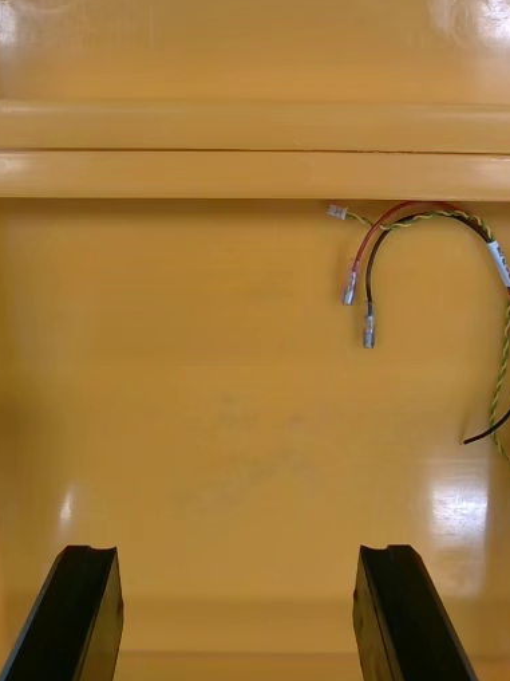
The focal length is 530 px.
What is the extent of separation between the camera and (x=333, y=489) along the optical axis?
0.948ft

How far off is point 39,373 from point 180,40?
0.169 m

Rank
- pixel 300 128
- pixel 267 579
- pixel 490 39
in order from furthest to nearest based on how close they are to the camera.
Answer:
1. pixel 267 579
2. pixel 490 39
3. pixel 300 128

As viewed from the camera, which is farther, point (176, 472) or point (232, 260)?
point (176, 472)

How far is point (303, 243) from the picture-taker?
245 mm

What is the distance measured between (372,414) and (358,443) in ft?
0.057

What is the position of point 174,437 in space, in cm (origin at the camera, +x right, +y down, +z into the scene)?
(-4.2, 5.0, 27.6)

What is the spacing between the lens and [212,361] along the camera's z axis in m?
0.262

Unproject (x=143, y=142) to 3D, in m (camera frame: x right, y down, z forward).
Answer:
(-0.036, -0.065, 0.168)

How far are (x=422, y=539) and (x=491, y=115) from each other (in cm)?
22.7

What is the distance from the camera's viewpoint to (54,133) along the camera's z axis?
0.166 metres

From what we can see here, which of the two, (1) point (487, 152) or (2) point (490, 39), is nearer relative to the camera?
(1) point (487, 152)

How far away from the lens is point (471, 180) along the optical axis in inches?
6.90

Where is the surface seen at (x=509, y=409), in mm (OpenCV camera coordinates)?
(130, 35, 276)

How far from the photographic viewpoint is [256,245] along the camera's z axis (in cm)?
24.4

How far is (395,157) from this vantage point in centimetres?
17.2

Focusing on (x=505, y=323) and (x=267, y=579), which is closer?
(x=505, y=323)

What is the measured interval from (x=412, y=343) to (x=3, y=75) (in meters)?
0.223

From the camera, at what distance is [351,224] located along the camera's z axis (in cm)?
24.2

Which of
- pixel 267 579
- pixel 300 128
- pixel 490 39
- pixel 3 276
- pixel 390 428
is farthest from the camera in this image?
pixel 267 579

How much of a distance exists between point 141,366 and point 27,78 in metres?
0.140

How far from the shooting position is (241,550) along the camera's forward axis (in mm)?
300

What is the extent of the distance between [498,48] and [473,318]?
12.0 cm
